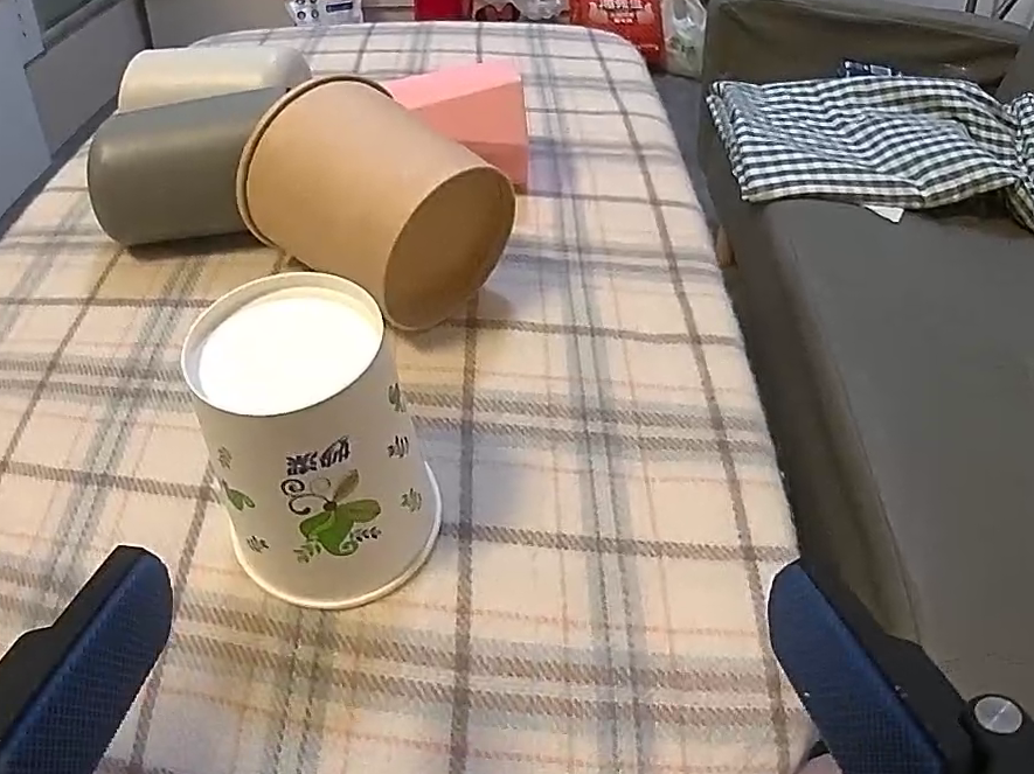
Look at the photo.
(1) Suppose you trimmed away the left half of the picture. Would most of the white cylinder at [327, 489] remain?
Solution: no
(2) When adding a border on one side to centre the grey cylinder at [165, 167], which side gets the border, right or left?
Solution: left
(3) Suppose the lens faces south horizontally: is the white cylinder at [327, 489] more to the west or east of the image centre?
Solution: east
